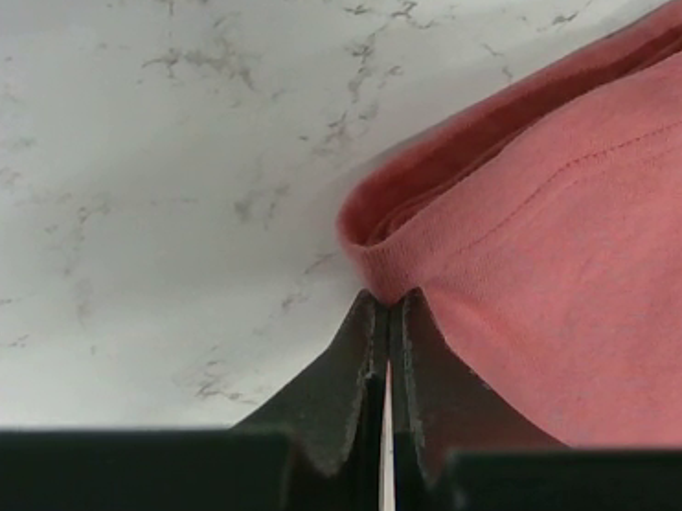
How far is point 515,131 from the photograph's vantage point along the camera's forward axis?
16.4 cm

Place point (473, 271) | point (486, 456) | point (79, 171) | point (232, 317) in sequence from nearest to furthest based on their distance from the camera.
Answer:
point (486, 456)
point (79, 171)
point (232, 317)
point (473, 271)

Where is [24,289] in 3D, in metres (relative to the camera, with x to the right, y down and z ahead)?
(-0.056, 0.006, 0.132)

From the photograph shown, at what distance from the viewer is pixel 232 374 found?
156mm

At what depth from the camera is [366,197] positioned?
0.154 meters

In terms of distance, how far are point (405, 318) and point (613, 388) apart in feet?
0.375

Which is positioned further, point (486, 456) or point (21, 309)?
point (21, 309)

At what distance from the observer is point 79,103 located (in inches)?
4.93

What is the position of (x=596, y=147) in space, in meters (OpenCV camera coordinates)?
(0.064, -0.027, 0.175)

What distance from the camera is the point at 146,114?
0.428ft

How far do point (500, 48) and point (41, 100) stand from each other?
9.4cm

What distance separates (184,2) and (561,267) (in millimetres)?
113

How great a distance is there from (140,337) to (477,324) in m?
0.080

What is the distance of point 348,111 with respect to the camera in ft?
0.479

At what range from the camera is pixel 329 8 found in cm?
13.7

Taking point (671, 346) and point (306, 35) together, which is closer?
point (306, 35)

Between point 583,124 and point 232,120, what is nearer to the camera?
point 232,120

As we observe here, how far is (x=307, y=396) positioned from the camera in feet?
0.298

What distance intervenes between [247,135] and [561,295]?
96mm

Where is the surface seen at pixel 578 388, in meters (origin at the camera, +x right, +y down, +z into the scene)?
(0.067, 0.038, 0.202)

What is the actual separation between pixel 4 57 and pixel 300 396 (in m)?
0.075

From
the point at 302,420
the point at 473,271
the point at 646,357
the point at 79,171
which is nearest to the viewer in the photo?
the point at 302,420

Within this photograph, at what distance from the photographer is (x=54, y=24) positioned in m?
0.120
